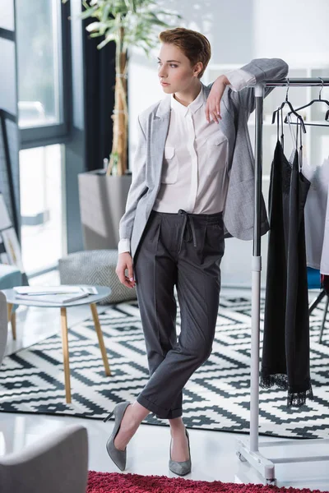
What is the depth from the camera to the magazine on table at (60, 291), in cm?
561.6
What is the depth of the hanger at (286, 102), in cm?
402.7
